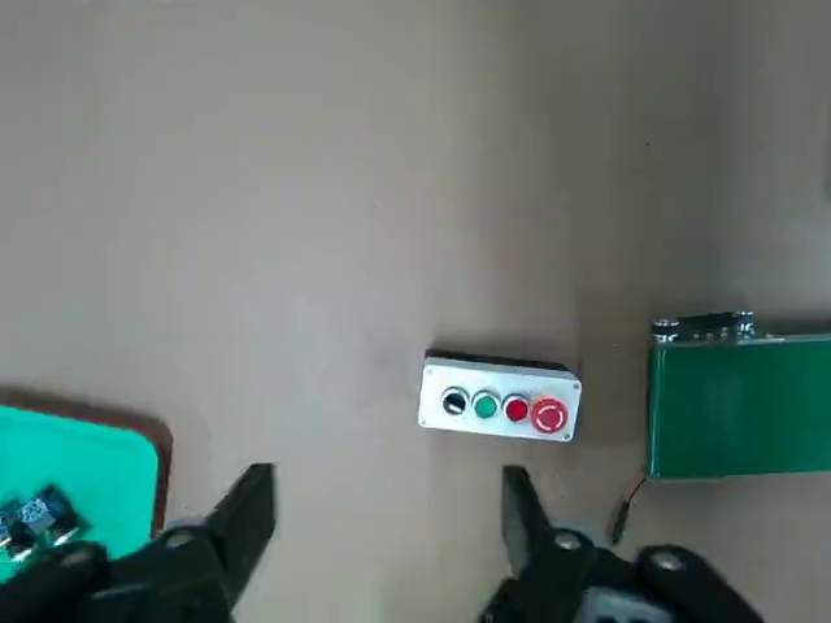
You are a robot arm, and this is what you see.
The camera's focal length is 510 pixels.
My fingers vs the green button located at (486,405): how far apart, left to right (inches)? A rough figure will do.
Right 3 in
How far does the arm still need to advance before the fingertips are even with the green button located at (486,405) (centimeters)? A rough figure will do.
37 cm
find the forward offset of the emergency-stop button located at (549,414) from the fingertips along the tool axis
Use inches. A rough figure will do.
14 in
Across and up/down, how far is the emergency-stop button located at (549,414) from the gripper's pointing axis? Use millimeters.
Right 140 mm; down 95 mm
